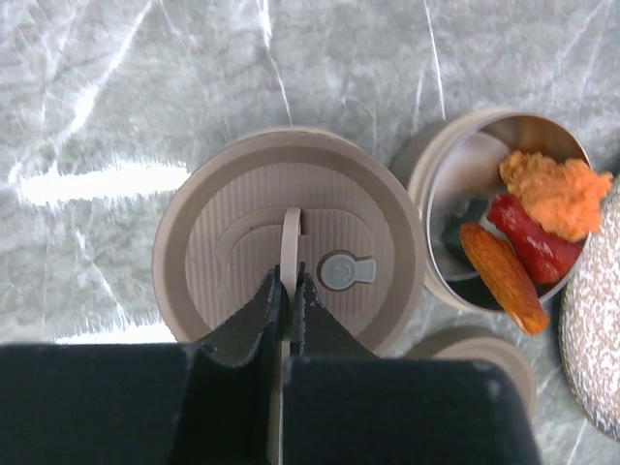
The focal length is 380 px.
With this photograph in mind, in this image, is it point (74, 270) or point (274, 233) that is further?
point (74, 270)

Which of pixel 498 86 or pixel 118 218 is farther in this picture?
pixel 498 86

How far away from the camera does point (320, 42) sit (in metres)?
0.216

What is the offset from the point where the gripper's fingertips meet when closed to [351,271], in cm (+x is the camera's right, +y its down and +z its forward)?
(2.5, -0.1, 1.8)

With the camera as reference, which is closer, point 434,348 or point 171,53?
point 171,53

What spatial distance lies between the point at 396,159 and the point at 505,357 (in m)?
0.162

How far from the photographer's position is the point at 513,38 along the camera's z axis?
0.244 meters

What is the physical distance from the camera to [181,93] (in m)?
0.203

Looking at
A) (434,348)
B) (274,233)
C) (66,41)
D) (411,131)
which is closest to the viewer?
(274,233)

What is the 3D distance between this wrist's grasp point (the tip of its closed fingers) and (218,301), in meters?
0.037

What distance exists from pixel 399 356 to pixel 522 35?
0.943ft

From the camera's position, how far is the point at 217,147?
212 mm

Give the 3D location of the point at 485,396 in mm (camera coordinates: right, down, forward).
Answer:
(14, 13, 31)

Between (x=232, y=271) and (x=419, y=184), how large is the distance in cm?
10.4

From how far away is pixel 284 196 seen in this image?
0.522 ft

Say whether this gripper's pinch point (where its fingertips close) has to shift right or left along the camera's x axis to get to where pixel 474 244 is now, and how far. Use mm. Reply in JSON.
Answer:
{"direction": "right", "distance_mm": 96}

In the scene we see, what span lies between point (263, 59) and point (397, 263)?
0.134 metres

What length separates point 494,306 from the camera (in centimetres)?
21.0

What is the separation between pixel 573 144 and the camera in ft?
0.668

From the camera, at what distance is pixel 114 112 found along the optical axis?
0.645 ft

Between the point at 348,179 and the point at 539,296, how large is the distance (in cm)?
14.0

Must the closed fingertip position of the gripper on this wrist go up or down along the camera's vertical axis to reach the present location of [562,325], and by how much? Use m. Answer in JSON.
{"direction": "down", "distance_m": 0.048}

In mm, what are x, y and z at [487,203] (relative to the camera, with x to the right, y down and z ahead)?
(110, -19, 233)

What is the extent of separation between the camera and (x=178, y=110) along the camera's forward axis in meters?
0.204

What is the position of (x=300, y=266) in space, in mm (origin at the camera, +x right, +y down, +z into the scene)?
(-3, 13, 154)

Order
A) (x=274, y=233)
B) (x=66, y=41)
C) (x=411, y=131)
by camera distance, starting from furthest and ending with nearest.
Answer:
(x=411, y=131), (x=66, y=41), (x=274, y=233)

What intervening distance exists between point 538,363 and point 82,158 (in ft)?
1.137
